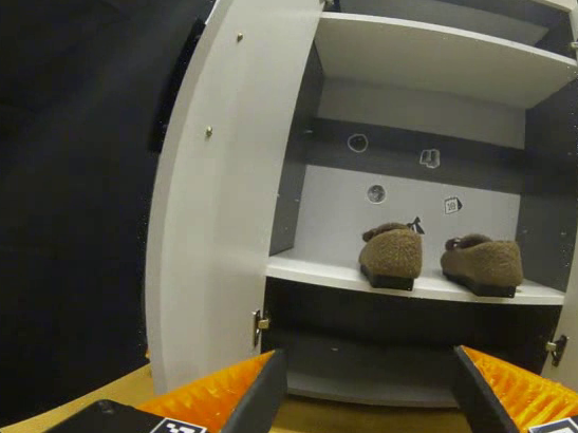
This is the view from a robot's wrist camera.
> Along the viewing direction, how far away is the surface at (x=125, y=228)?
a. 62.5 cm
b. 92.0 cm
b
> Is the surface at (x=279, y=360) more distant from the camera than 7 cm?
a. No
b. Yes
b
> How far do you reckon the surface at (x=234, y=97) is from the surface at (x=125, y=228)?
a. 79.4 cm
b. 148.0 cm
a
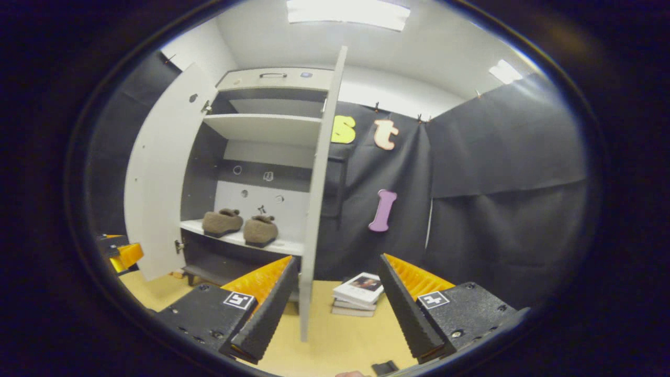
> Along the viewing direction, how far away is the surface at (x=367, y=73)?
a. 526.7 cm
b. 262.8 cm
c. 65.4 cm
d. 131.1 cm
d
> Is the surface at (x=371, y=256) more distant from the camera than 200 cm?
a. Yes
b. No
b
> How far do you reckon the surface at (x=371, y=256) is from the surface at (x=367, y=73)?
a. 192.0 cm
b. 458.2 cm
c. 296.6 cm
a
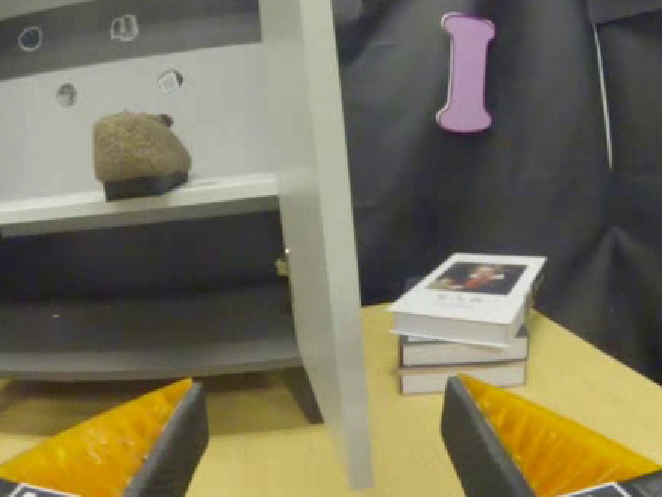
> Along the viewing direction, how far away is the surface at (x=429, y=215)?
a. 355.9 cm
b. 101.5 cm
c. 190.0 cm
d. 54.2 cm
b
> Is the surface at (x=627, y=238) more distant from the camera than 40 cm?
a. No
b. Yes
b
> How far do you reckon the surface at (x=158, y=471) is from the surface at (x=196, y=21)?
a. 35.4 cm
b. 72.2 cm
b
